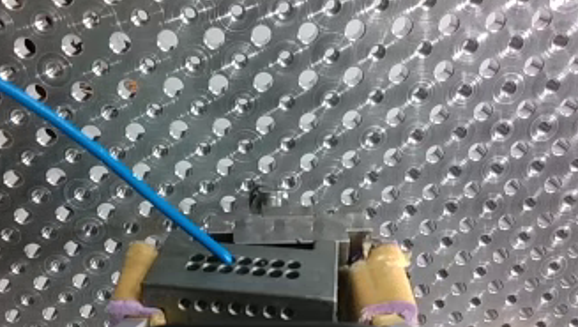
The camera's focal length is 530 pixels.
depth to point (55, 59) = 22.2 cm
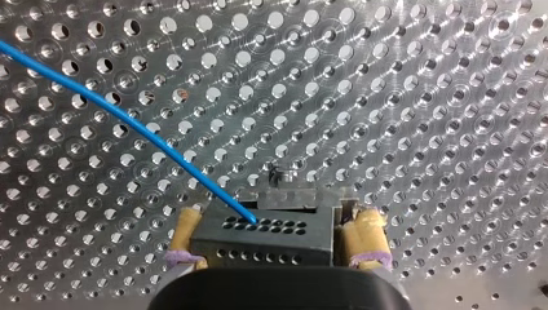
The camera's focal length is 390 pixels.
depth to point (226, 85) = 23.1 cm
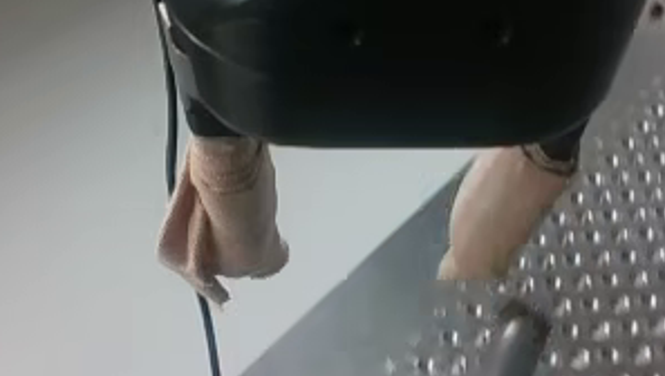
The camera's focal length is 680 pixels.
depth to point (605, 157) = 40.3 cm
